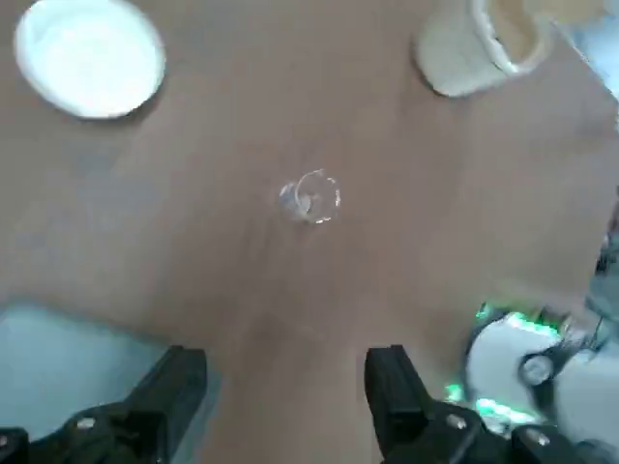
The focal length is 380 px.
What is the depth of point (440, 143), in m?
0.62
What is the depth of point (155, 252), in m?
0.43
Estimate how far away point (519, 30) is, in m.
0.53
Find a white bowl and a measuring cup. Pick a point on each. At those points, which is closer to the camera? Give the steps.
White bowl: at (90, 58), depth ≈ 38.3 cm
Measuring cup: at (310, 197), depth ≈ 51.3 cm
Depths: 38.3 < 51.3
Answer: white bowl
